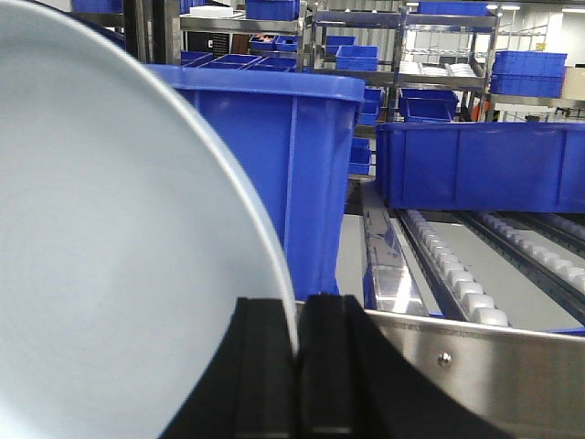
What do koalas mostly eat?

Koalas mostly eat eucalyptus leaves.

Estimate how far from the lens the tall bin at pixel 274,155 is.

11.7 inches

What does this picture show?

A large pale, rounded object fills the left side up close, with blue bins, a metal track with rollers and storage racks behind it.

how far away is the shelf at pixel 452,275 from the camera in this shot

19.3 inches

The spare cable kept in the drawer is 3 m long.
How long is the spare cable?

3 m

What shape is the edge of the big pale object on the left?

Curved, like part of a circle

